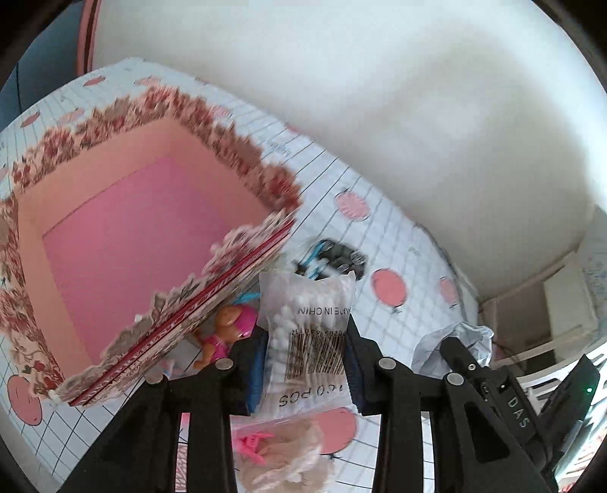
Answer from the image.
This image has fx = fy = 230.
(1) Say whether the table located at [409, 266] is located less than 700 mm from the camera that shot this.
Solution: yes
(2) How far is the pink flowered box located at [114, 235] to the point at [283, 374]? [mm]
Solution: 239 mm
